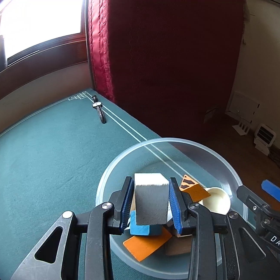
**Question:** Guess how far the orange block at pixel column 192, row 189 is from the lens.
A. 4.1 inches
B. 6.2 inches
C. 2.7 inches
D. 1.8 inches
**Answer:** B

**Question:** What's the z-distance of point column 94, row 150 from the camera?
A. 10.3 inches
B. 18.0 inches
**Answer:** A

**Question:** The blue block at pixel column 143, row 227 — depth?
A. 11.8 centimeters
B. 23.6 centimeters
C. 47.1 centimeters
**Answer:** A

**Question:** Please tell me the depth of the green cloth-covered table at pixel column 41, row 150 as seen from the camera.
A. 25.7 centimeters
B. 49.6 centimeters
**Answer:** A

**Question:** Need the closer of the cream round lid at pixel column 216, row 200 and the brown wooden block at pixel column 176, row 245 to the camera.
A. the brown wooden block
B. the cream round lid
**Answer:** A

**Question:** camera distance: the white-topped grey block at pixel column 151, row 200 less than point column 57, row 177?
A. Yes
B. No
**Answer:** A

